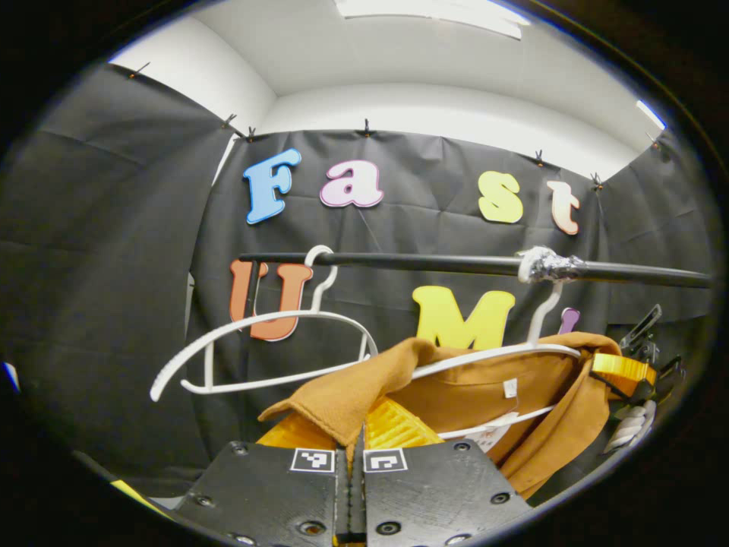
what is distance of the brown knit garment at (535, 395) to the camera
about 15 cm

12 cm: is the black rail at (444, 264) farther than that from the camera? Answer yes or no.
yes

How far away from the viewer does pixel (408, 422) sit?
about 9 cm

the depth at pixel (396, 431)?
about 8 cm

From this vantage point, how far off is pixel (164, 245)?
about 56 cm

